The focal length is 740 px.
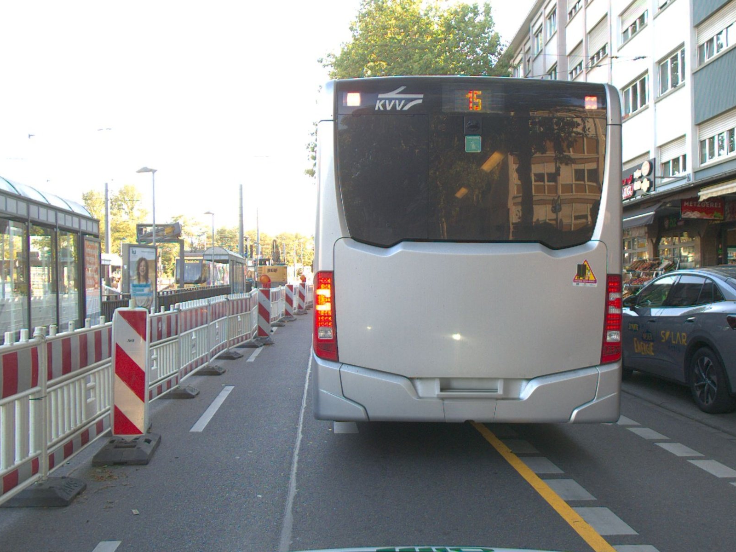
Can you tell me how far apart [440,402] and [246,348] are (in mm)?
10275

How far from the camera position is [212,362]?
13.0 m

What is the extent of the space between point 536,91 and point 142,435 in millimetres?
4223

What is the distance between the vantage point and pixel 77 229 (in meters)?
14.5

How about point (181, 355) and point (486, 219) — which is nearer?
point (486, 219)

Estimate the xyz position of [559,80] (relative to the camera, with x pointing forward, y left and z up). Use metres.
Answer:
(5.84, -1.52, 1.48)

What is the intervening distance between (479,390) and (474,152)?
176cm

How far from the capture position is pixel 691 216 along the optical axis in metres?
19.5

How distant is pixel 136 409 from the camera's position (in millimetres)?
6357

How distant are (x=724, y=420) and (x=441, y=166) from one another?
4479 mm

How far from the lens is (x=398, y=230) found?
576 centimetres

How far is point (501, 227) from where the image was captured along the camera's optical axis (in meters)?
5.76

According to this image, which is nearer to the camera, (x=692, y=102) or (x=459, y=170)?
(x=459, y=170)

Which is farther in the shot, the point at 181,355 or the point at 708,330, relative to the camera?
the point at 181,355

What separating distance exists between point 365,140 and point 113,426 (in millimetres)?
3091

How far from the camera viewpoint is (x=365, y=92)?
5.77 meters

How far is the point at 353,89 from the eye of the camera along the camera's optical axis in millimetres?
5829

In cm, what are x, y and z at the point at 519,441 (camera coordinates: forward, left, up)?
(685, -140, -146)

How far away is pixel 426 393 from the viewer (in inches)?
227

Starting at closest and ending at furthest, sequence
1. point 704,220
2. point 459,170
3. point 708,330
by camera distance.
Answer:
point 459,170, point 708,330, point 704,220

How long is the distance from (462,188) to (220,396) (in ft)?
16.0

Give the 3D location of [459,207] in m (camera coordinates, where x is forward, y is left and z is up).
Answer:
(5.80, -0.72, 0.51)

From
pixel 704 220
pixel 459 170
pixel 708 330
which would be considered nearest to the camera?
pixel 459 170
